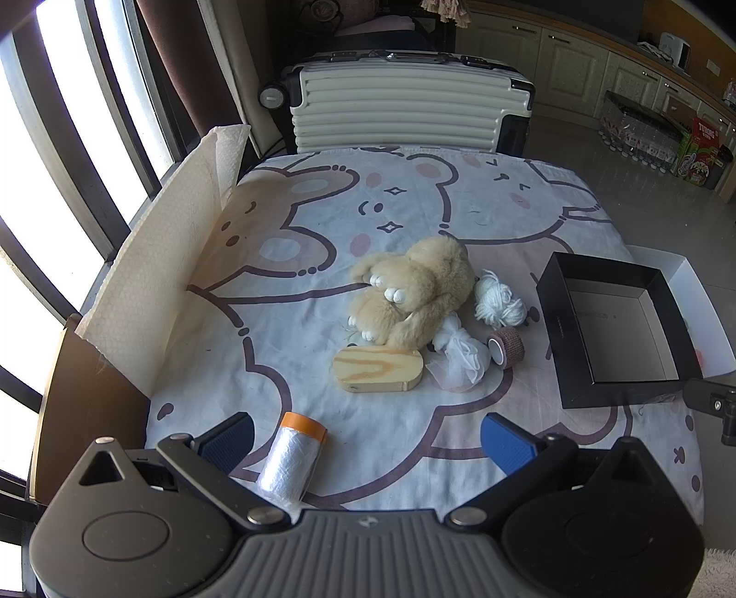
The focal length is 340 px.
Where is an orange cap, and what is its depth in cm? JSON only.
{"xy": [292, 420], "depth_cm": 30.9}
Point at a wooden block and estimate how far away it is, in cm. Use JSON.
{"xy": [382, 368], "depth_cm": 34.9}
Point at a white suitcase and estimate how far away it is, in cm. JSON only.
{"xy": [376, 96], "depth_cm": 53.3}
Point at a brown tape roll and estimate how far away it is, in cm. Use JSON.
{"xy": [504, 343], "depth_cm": 33.6}
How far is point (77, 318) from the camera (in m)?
0.33
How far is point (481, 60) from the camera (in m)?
0.52
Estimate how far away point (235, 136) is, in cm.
49.1
